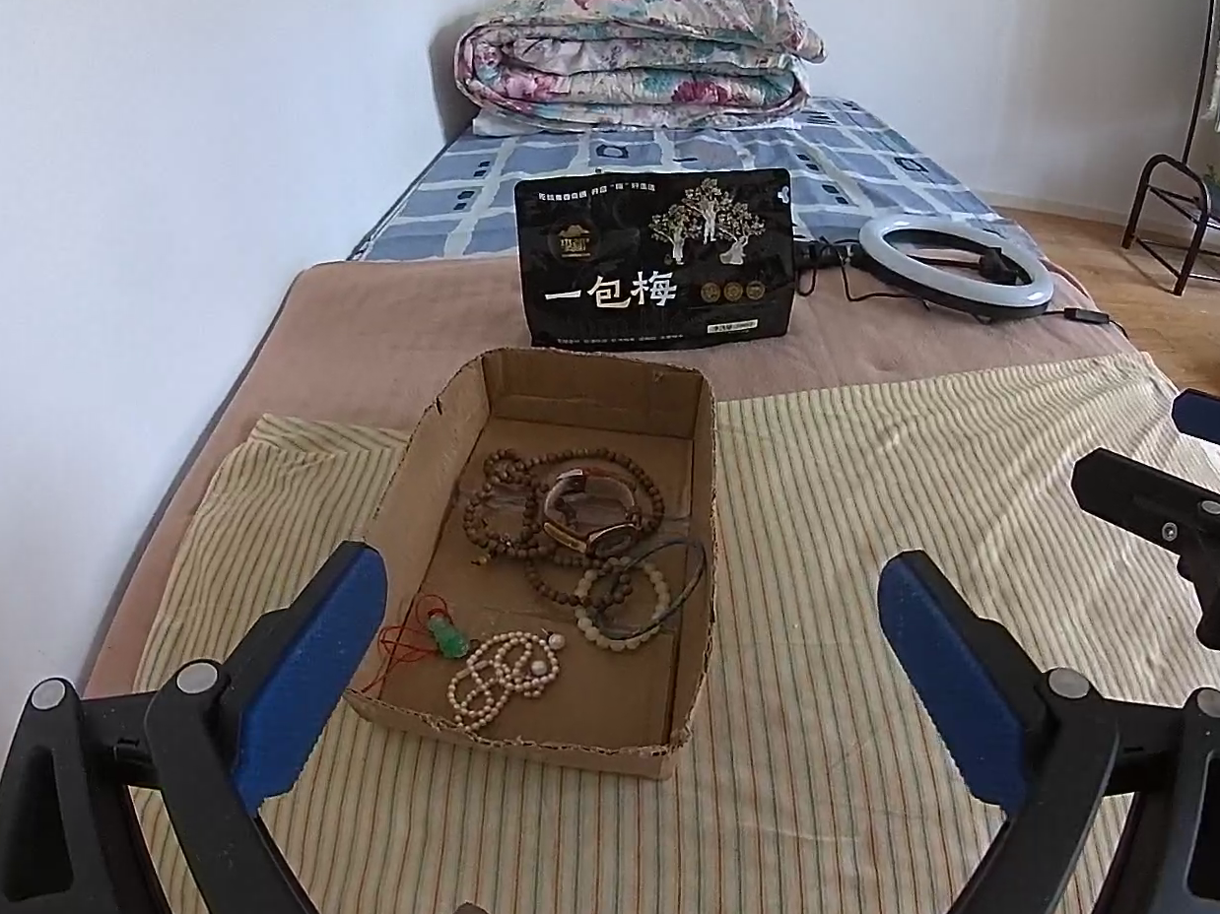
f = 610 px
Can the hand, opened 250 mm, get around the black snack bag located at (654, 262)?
yes

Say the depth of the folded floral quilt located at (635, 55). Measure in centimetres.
108.6 cm

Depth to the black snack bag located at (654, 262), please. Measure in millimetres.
510 mm

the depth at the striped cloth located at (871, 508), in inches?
15.1 in

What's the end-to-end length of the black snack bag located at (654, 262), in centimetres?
23.8 cm

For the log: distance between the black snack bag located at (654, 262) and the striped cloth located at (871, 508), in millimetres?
267 mm

